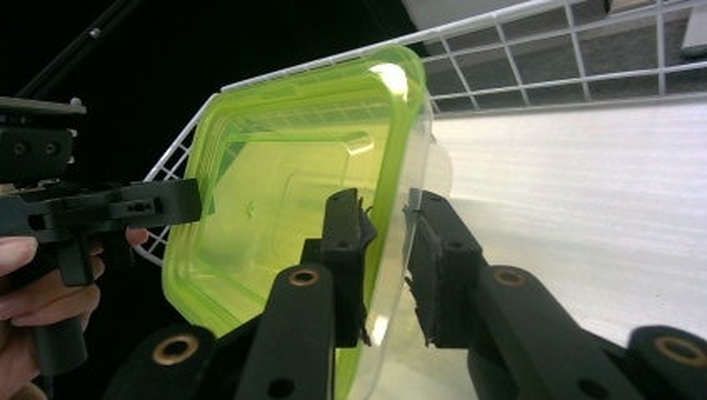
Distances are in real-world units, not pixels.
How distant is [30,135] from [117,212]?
0.08m

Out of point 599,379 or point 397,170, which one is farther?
point 397,170

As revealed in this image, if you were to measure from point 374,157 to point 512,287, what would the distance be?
0.362ft

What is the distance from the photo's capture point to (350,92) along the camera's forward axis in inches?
5.71

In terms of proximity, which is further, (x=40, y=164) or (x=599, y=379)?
(x=40, y=164)

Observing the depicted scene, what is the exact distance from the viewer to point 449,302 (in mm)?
73

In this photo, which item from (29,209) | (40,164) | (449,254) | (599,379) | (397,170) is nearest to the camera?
(599,379)

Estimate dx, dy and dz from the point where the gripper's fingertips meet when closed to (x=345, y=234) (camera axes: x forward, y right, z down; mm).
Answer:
(-34, -10, -1)

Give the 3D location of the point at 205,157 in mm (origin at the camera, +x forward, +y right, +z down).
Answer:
(215, -87, -26)

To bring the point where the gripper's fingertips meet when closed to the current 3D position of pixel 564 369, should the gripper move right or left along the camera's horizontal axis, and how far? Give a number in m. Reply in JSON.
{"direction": "right", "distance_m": 0.018}

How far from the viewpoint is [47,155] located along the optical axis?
216mm

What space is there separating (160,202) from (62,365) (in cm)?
12.1

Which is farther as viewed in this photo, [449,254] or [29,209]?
[29,209]

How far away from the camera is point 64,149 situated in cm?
22.3

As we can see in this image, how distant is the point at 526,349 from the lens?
4.9 cm

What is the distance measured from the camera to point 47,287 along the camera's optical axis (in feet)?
0.63

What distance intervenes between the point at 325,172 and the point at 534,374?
0.14 metres

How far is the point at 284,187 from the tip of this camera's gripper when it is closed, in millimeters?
96

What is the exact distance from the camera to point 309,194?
0.19m

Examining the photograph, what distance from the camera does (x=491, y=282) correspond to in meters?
0.07

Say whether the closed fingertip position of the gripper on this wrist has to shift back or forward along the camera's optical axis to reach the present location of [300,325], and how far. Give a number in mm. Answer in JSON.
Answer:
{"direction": "back", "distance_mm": 58}

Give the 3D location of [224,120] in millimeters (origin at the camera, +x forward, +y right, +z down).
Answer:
(211, -75, -47)

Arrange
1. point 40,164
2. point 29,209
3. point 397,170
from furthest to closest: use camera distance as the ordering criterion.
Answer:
point 40,164 → point 29,209 → point 397,170

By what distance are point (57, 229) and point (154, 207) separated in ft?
0.14

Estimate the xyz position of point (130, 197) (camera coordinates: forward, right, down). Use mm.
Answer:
(189, -116, -2)

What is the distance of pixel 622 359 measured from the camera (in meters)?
0.05

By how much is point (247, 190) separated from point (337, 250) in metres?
0.15
